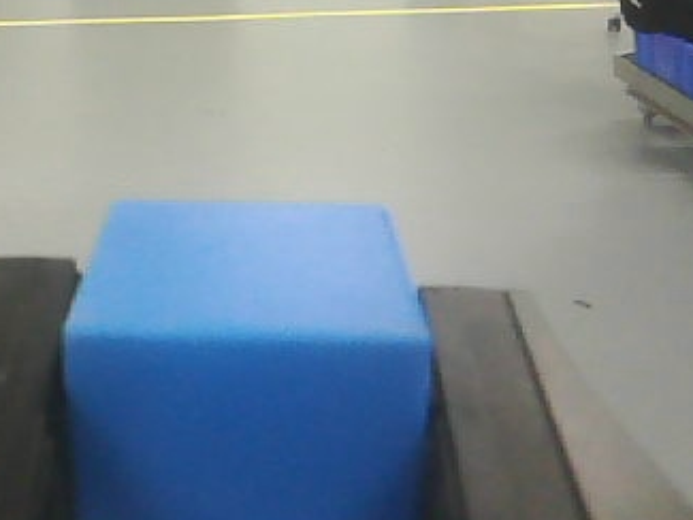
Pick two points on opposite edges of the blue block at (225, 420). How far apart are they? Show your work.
True size: about 3.2 cm
Edges: (70, 419), (424, 423)
Size in the image = sqrt((424 - 70)^2 + (423 - 419)^2) = 354 px
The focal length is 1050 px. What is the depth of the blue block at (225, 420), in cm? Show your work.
Distance from the camera = focal length * true size / size in the image = 1050 * 3.2 / 354 = 9.5 cm
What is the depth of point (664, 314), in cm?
200.3
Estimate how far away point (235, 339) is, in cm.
9.2
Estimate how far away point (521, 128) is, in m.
2.88
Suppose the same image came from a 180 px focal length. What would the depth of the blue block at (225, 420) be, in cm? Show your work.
Distance from the camera = focal length * true size / size in the image = 180 * 3.2 / 354 = 1.6 cm
